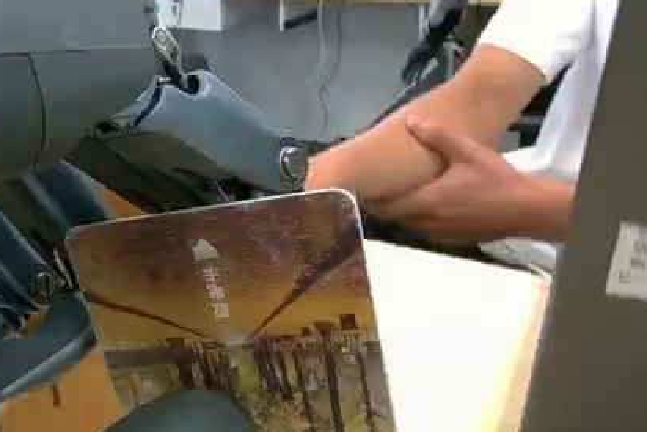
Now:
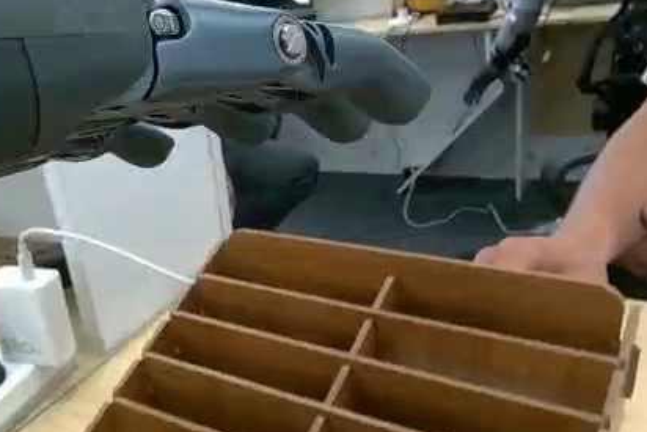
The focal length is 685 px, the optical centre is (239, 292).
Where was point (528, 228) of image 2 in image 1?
hidden
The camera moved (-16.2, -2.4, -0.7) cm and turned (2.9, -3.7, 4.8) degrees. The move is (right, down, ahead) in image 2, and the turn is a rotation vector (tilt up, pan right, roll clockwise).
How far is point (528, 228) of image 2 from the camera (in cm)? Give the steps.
In image 1: hidden, so can't triangulate
Estimated depth ≈ 243.1 cm
